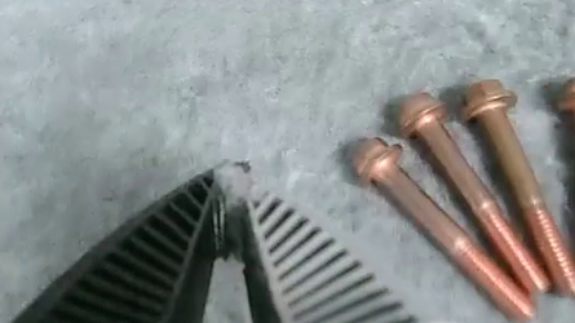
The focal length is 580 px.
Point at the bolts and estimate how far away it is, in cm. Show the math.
Location: (522, 189)
Edge pixels: (480, 81), (559, 291)
Size in pixels = √((559 - 480)² + (291 - 81)²) = 224 px
True size ≈ 7.1 cm
Depth = focal length × true size / size in pixels = 580 × 7.1 / 224 = 18.4 cm
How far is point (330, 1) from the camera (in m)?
0.257
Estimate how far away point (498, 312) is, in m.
0.182
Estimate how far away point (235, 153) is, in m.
0.232
